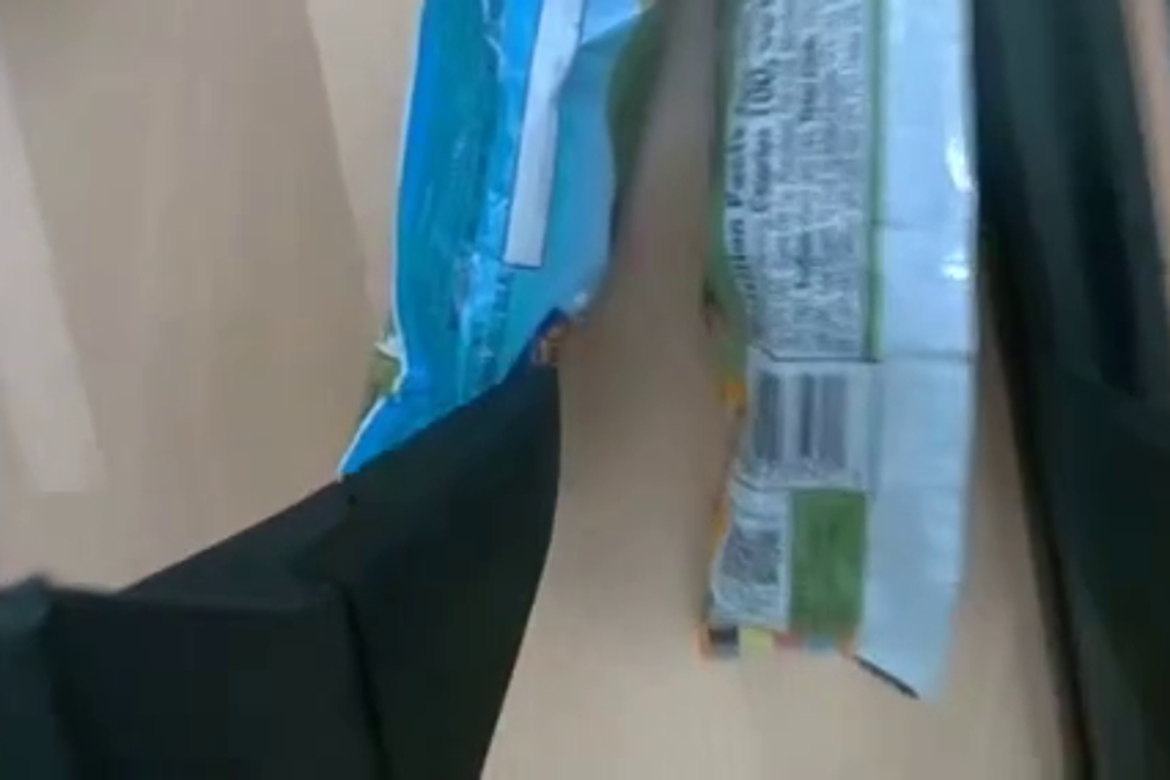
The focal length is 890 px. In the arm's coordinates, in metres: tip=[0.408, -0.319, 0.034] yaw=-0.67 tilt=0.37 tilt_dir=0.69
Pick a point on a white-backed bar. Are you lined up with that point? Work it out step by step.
White-backed bar: pixel (836, 229)
Spot straight below the gripper: (779, 418)
Error right in the image ≈ 0.007 m
Error up in the image ≈ 0.026 m
Image right, in the arm's axes = (cos(yaw), sin(yaw)) = (cos(-0.67), sin(-0.67)) = (0.784, -0.621)
Image up, in the arm's axes = (-sin(yaw), cos(yaw)) = (0.621, 0.784)
Move = error right × image right + error up × image up = 0.007 × (0.784, -0.621) + 0.026 × (0.621, 0.784) = (0.022, 0.016) m
Goal = tip + move = (0.408, -0.319) + (0.022, 0.016) = (0.430, -0.303) m
Distance to move = √(0.022² + 0.016²) = 0.027 m
Lined up (within 0.02 m)? 0.027 ≥ 0.02, so no
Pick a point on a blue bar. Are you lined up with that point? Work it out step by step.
Blue bar: pixel (506, 94)
Spot straight below the gripper: (779, 418)
Error right in the image ≈ -0.037 m
Error up in the image ≈ 0.043 m
Image right, in the arm's axes = (cos(yaw), sin(yaw)) = (cos(-0.67), sin(-0.67)) = (0.784, -0.621)
Image up, in the arm's axes = (-sin(yaw), cos(yaw)) = (0.621, 0.784)
Move = error right × image right + error up × image up = -0.037 × (0.784, -0.621) + 0.043 × (0.621, 0.784) = (-0.002, 0.057) m
Goal = tip + move = (0.408, -0.319) + (-0.002, 0.057) = (0.406, -0.262) m
Distance to move = √((-0.002)² + 0.057²) = 0.057 m
Lined up (within 0.02 m)? 0.057 ≥ 0.02, so no
